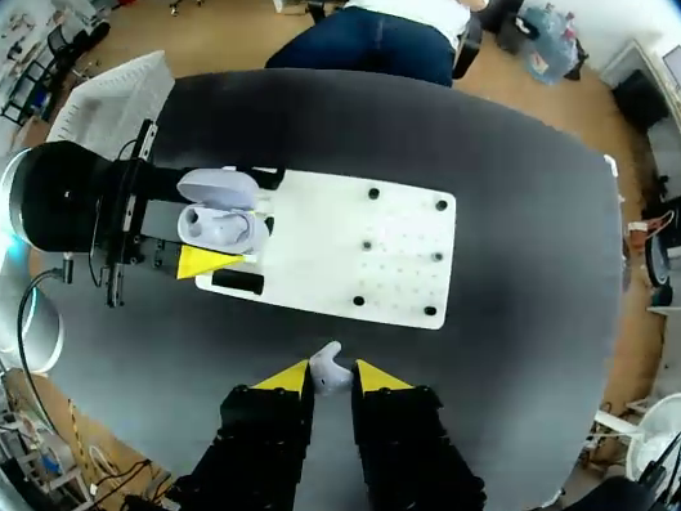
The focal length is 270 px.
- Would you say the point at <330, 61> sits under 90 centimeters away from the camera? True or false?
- True.
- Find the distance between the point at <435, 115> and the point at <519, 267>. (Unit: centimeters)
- 23.2 centimeters.
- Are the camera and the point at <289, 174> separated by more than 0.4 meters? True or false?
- False.
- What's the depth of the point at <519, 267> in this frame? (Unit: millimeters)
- 295 millimeters.
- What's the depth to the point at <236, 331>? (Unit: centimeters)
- 29.9 centimeters.
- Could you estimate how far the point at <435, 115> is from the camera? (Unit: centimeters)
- 32.6 centimeters.
